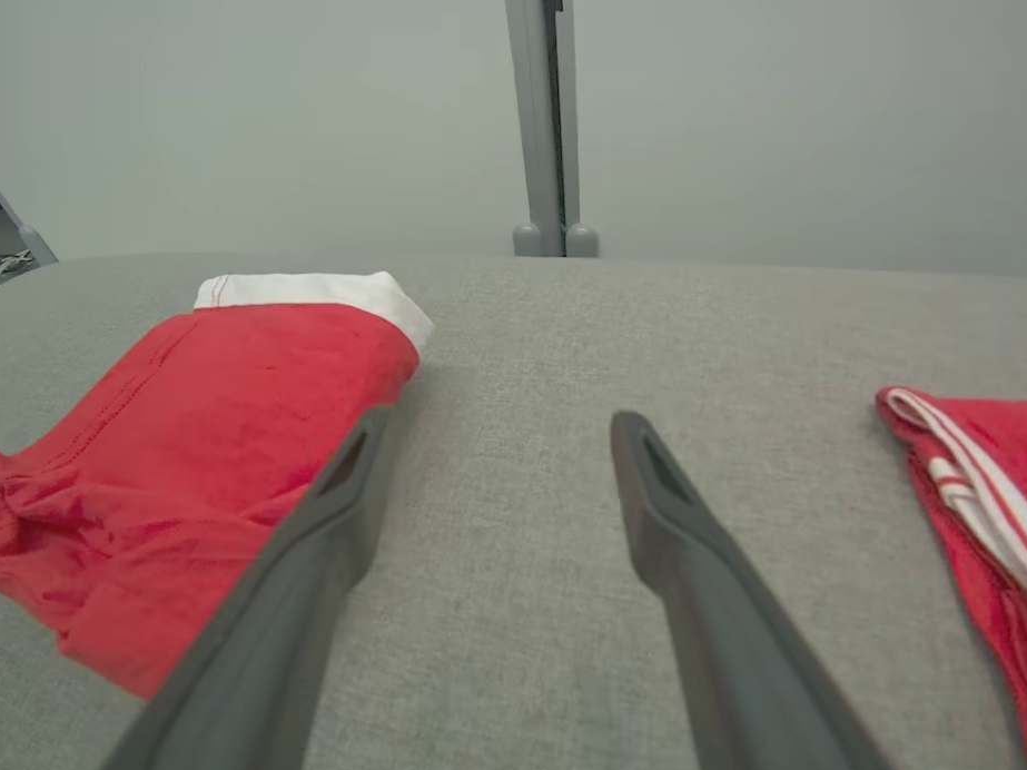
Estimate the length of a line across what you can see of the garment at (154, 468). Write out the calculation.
Real size ≈ 16.1 cm
Edge pixels: (34, 615), (314, 275)
Size in pixels = √((314 − 34)² + (615 − 275)²) = 440 px
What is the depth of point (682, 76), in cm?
52.8
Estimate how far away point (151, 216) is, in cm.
87.5
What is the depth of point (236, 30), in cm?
62.6
